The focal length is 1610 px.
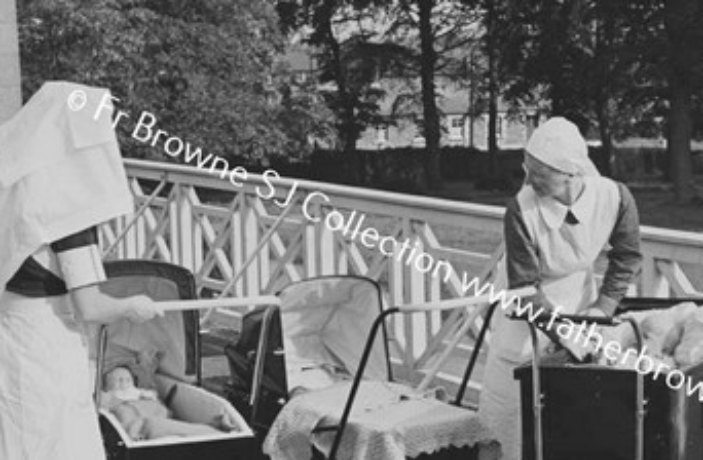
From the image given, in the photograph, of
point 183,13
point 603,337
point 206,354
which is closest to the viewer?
point 603,337

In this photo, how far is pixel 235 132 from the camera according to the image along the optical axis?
3977cm

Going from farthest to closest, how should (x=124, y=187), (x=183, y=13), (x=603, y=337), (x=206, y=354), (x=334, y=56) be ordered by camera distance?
(x=334, y=56) → (x=183, y=13) → (x=206, y=354) → (x=603, y=337) → (x=124, y=187)

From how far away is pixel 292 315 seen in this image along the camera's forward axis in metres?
6.82

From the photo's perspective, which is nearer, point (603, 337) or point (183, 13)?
point (603, 337)

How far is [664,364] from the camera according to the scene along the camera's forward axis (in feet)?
18.2

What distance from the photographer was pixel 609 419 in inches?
216

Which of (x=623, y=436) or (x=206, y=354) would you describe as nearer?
(x=623, y=436)

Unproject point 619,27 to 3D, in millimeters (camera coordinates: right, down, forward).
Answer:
(6888, -5206, 41078)

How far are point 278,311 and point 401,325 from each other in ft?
11.4

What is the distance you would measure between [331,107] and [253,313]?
48.0m

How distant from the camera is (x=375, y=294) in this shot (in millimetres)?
6736

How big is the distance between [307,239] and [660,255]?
359 centimetres

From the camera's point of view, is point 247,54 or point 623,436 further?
point 247,54

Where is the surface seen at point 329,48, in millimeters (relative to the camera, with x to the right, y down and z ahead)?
(-721, -6145, 54574)

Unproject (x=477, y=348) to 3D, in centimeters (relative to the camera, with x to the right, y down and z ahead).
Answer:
(51, 47, 640)

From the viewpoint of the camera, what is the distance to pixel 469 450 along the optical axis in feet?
20.1

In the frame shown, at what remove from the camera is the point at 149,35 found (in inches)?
1469

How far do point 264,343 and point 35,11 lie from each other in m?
28.7

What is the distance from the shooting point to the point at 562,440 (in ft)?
18.4

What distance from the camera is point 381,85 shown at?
5620cm

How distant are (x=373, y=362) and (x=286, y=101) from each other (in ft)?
127

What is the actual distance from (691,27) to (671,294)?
110ft
